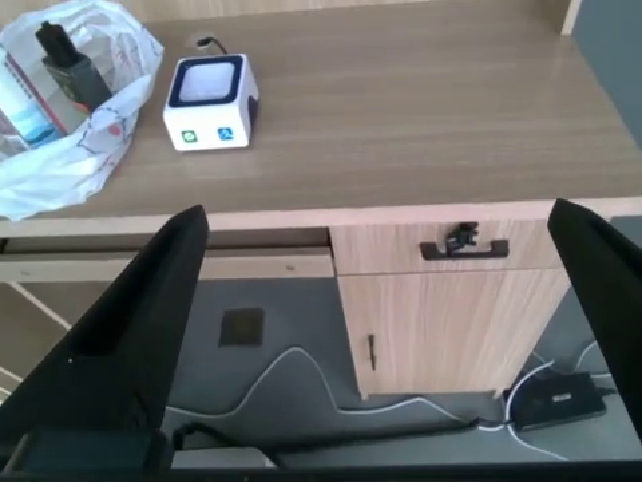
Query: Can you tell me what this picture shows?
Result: It shows a wooden counter with a plastic bag of items and a small white device on top, a drawer and cabinet below, and cables on the grey floor, with dark gripper jaws at the edges.
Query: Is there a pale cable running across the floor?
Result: Yes, there is.
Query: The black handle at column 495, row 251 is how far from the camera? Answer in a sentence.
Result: The black handle at column 495, row 251 sits 527 millimetres from the camera.
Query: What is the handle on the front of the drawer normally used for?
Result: It is used to pull the drawer open and push it closed.
